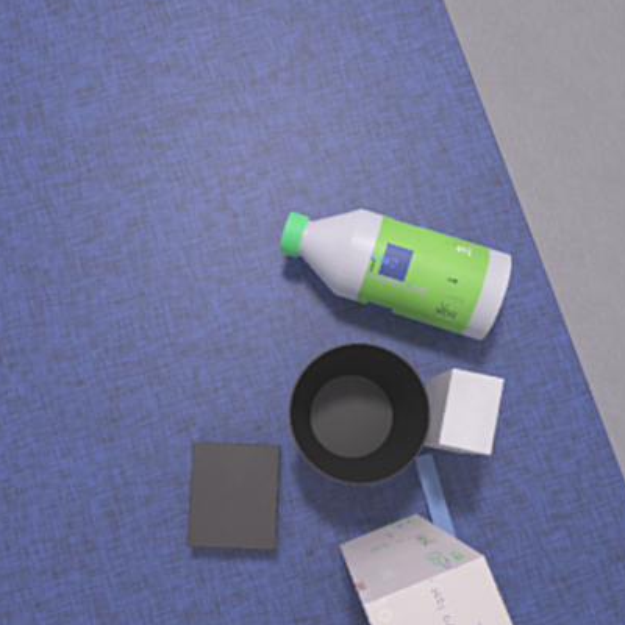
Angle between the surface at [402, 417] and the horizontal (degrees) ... 78
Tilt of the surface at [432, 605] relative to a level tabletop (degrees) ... 0
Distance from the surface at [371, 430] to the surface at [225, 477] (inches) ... 4.3
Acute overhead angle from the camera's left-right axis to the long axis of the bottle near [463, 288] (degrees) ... 18
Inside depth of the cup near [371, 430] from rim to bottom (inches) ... 2.8
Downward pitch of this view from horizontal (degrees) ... 80
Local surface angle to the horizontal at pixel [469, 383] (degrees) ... 0
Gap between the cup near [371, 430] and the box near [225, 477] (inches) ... 0.8
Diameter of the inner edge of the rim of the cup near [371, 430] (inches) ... 3.5
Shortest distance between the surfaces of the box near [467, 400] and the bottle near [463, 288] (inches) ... 1.3
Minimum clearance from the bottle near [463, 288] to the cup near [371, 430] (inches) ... 1.6
